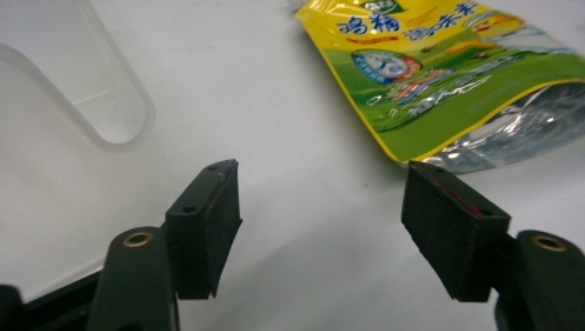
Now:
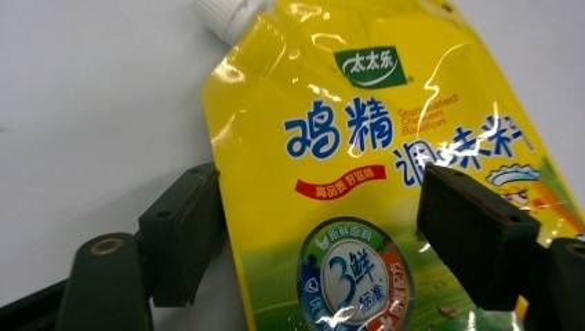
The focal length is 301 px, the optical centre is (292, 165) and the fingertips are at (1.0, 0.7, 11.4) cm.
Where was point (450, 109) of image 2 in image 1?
[434, 12]
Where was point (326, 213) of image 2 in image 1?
[364, 47]
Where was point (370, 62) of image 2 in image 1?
[380, 4]
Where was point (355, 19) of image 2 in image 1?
out of view
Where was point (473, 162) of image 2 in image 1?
[452, 23]
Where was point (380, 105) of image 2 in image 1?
[389, 17]
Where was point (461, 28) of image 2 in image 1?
out of view
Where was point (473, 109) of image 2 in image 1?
[448, 6]
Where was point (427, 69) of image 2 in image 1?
[416, 4]
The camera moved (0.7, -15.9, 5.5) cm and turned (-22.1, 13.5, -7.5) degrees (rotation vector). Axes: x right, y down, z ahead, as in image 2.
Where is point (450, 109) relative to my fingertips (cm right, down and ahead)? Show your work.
Same point in image 1: (434, 12)
Lens distortion: small
Corrected for the turn = (434, 12) rotated by (22.1, -13.5, 7.5) degrees = (414, -128)
Shift in y = -128 - 109 = -237 px
Pixels from centre = -128 - 165 = -293 px
Depth = (focal length * move down - pixels from centre * move ahead) / shift = (301 * (-15.9) - (-293) * 5.5) / (-237) = (-4785.9 - (-1611.5)) / (-237) = -3174.4 / (-237) = 13.4 cm
Right of the camera = (x - centre x) * depth / focal length = (450 - 292) * 13.4 / 301 = 7.0 cm
Down from the camera = (y - centre y) * depth / focal length = (109 - 165) * 13.4 / 301 = -2.5 cm
Offset = (right, down, depth) - fingertips = (7.0, -2.5, 13.4) - (1.0, 0.7, 11.4) = (6.0, -3.2, 2.0) cm
Would the fingertips close on that exact spot? no
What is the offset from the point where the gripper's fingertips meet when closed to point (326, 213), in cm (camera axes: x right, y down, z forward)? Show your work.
Same point in image 1: (364, 47)
Lens distortion: small
Corrected for the turn = (364, 47) rotated by (22.1, -13.5, 7.5) degrees = (327, -102)
Shift in y = -102 - 213 = -315 px
Pixels from centre = -102 - 165 = -267 px
Depth = (focal length * move down - pixels from centre * move ahead) / shift = (301 * (-15.9) - (-267) * 5.5) / (-315) = (-4785.9 - (-1468.5)) / (-315) = -3317.4 / (-315) = 10.5 cm
Right of the camera = (x - centre x) * depth / focal length = (326 - 292) * 10.5 / 301 = 1.2 cm
Down from the camera = (y - centre y) * depth / focal length = (213 - 165) * 10.5 / 301 = 1.7 cm
Offset = (right, down, depth) - fingertips = (1.2, 1.7, 10.5) - (1.0, 0.7, 11.4) = (0.2, 1.0, -0.9) cm
Would the fingertips close on that exact spot? yes
